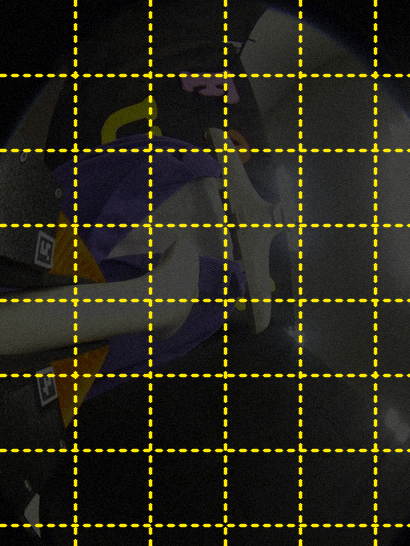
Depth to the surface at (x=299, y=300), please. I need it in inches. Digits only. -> 122.1
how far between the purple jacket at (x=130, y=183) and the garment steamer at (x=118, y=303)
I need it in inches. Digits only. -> 8.1
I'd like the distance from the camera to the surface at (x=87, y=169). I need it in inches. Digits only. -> 9.9
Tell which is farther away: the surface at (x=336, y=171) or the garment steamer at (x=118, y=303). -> surface at (x=336, y=171)
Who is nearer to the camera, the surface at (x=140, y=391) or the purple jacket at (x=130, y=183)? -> purple jacket at (x=130, y=183)
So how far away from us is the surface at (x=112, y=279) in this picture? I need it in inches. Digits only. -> 10.4
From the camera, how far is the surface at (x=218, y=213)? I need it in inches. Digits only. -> 12.8
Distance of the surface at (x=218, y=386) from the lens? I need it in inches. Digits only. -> 30.3
